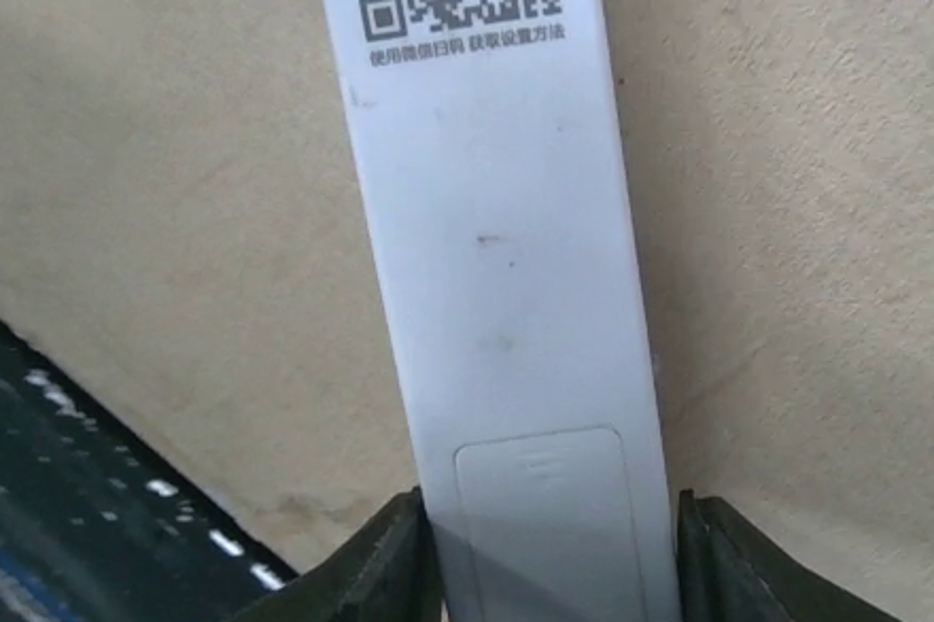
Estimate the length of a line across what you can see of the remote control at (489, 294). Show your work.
Real size ≈ 3.4 cm
Opposite edges: (385, 309), (637, 273)
Size in pixels = √((637 - 385)² + (309 - 273)²) = 255 px
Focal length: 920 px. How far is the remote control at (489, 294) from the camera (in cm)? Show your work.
Distance = focal length × real size / size in pixels = 920 × 3.4 / 255 = 12.3 cm
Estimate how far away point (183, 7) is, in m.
0.170
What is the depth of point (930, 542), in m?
0.151
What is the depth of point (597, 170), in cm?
11.8
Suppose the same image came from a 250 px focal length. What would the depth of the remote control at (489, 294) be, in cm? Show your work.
Distance = focal length × real size / size in pixels = 250 × 3.4 / 255 = 3.3 cm
